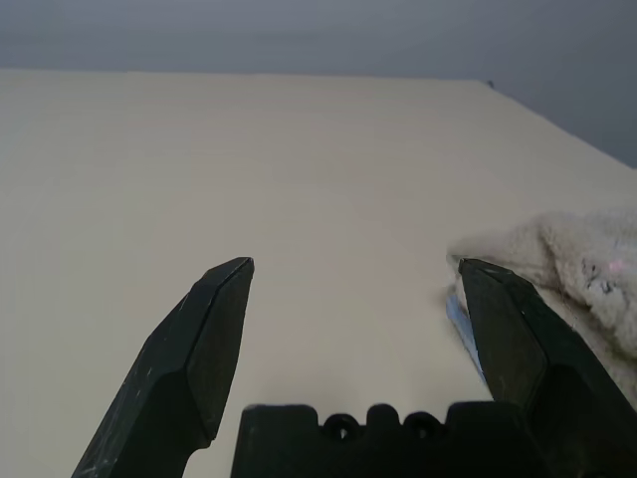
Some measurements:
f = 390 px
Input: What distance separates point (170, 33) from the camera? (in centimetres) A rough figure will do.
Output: 77 centimetres from the camera.
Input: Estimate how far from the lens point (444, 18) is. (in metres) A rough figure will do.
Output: About 0.81 metres from the camera.
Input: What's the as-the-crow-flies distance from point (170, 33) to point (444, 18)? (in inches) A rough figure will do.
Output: Best guess: 22 inches.
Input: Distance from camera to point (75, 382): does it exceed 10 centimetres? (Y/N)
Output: Y.
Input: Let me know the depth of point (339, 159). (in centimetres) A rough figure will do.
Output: The depth is 55 centimetres.
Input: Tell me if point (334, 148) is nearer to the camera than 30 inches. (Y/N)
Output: Y.
